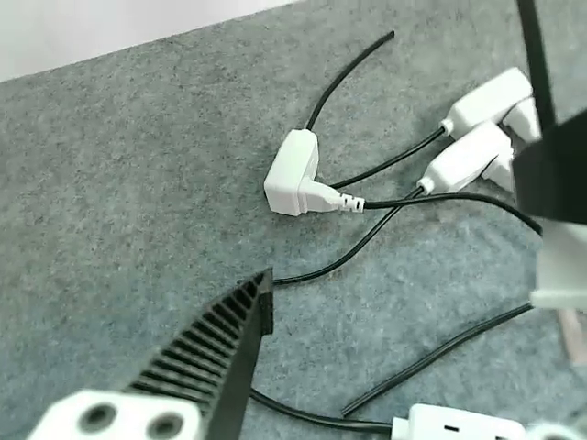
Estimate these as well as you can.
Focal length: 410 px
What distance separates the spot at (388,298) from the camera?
234 millimetres

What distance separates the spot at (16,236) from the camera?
286 millimetres

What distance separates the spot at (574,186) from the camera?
80 millimetres

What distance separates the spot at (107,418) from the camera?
74 millimetres

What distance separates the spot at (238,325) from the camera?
105 millimetres

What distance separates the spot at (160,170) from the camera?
296 millimetres

